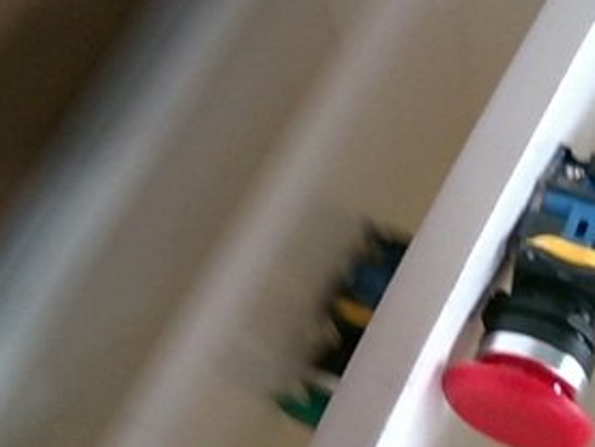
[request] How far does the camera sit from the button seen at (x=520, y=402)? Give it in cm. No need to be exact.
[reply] approximately 18cm
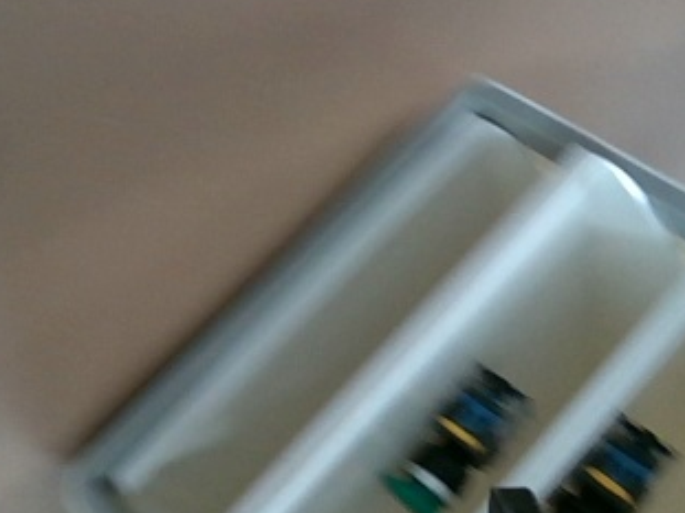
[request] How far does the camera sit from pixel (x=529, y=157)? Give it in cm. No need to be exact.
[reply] approximately 40cm
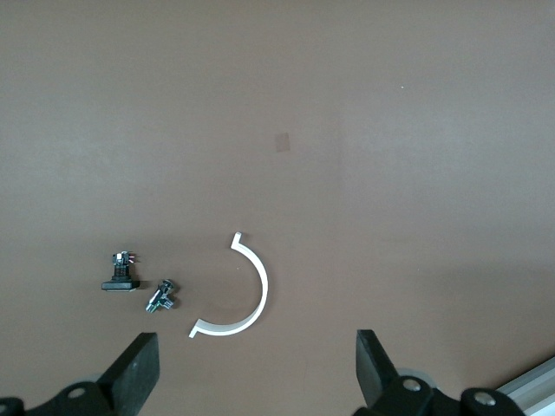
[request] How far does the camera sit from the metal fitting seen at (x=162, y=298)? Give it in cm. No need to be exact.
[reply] approximately 56cm
